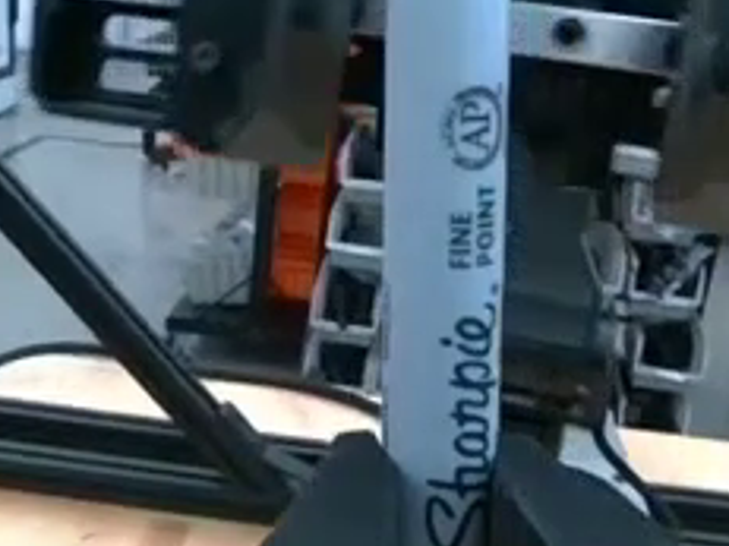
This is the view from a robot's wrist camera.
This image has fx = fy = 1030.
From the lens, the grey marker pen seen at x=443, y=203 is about 9.3 cm away.
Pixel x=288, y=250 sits 259.2 cm from the camera.
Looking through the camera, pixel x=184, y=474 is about 57.4 cm away.
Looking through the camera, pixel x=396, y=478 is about 9.4 cm away.
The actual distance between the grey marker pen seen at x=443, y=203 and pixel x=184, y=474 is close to 50.9 cm.
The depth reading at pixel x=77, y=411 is 62.5 cm.
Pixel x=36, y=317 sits 289.4 cm from the camera.
